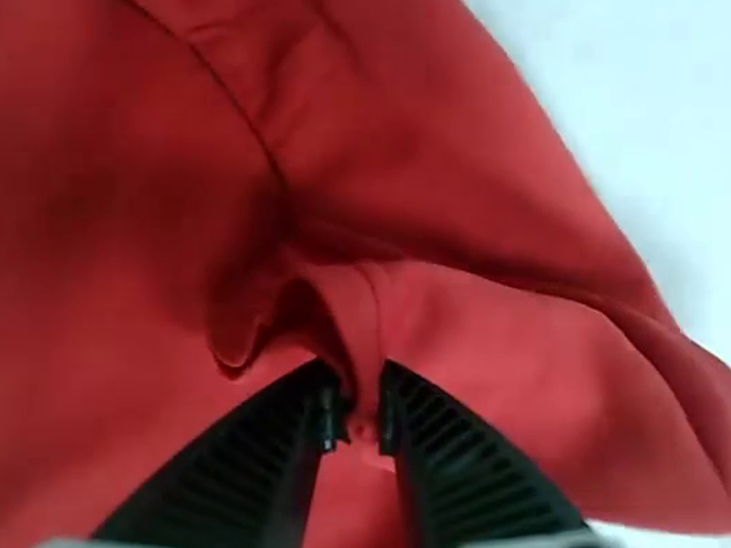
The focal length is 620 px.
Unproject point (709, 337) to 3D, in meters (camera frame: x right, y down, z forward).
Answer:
(0.109, 0.020, 0.194)

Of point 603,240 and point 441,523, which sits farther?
point 603,240

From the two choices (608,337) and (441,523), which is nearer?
(441,523)

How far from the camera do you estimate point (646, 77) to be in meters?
0.176

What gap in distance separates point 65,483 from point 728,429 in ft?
0.610

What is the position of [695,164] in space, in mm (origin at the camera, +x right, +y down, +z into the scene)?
(98, -32, 182)

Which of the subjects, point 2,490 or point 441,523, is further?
point 2,490

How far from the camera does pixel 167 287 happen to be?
0.538 feet

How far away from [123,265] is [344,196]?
5.9 centimetres

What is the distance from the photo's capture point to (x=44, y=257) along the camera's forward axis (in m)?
0.158

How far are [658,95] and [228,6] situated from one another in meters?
0.120

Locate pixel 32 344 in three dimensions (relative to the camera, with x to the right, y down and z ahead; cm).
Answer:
(-8.2, 1.8, 15.9)

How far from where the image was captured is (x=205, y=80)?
16.1 centimetres

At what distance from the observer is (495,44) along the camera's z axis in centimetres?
16.5

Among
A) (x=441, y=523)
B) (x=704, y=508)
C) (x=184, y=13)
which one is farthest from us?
(x=704, y=508)

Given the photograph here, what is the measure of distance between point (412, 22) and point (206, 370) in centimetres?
10.5

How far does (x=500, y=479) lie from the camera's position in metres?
0.093

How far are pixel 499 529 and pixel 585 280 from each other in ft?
0.363

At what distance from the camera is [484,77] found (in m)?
0.164

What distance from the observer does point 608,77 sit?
0.574 feet

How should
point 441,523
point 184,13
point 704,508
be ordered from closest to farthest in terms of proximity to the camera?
point 441,523
point 184,13
point 704,508

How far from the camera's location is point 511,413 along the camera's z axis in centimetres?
17.7

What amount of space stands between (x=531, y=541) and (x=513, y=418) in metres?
0.102
